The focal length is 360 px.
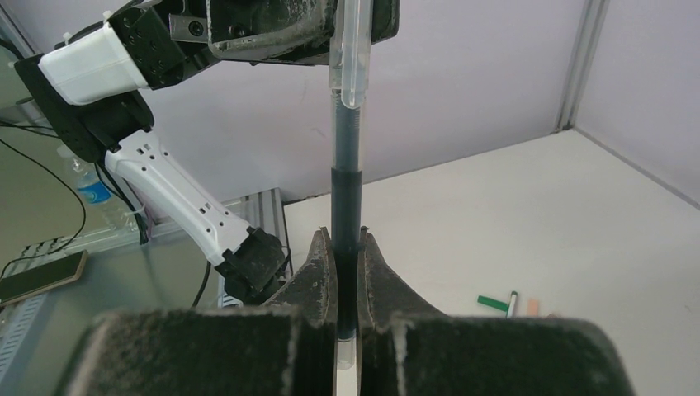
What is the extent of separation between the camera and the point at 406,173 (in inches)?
31.93

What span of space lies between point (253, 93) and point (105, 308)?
0.474 metres

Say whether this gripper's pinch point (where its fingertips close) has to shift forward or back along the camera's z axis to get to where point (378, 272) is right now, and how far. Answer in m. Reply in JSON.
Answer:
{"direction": "back", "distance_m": 0.051}

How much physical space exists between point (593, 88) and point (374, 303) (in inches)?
36.87

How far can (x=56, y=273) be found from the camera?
69.7 cm

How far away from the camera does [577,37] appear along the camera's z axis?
2.514 feet

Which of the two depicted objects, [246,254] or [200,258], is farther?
[200,258]

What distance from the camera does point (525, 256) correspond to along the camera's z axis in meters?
0.590

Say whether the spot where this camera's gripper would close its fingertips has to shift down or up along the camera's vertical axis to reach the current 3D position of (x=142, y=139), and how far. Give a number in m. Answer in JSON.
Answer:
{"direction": "up", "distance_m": 0.091}

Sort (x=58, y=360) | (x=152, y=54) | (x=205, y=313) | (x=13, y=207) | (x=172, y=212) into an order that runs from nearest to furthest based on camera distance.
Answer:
(x=205, y=313) < (x=152, y=54) < (x=172, y=212) < (x=58, y=360) < (x=13, y=207)

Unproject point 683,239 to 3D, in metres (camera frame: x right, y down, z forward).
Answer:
(0.538, 0.067, 0.574)

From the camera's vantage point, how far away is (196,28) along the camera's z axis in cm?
24.7

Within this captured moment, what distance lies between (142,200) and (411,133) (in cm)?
60.7

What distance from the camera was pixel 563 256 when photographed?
1.903 feet

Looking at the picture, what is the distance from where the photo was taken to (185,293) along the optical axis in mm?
628

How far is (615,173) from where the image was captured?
0.716m

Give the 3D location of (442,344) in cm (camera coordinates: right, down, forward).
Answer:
(0.8, 1.3, 3.2)

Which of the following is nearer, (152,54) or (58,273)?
(152,54)

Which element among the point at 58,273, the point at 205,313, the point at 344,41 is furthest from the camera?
the point at 58,273

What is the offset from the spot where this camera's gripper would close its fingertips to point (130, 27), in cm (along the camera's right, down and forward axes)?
(-16.1, -14.1, 10.7)

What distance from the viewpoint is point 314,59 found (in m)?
0.148

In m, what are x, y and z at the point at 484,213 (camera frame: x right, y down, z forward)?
(0.252, 0.029, 0.680)

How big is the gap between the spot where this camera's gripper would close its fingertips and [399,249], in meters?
0.502

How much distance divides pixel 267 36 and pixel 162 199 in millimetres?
396

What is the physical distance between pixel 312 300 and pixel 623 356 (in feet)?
1.774

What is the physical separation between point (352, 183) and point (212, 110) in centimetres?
66.0

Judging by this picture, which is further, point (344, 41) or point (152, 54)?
point (152, 54)
